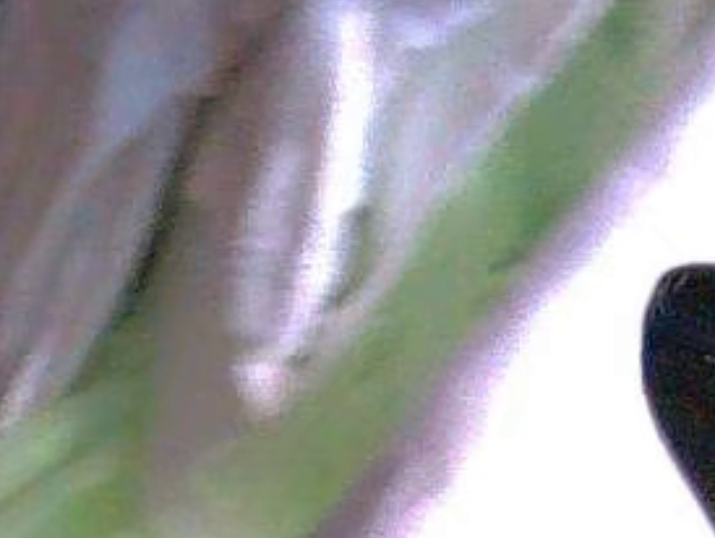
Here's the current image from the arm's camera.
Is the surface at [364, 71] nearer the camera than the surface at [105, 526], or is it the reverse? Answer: The surface at [364, 71].
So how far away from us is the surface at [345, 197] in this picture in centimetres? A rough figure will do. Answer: About 19 centimeters.
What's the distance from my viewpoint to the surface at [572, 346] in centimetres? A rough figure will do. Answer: About 14 centimeters.
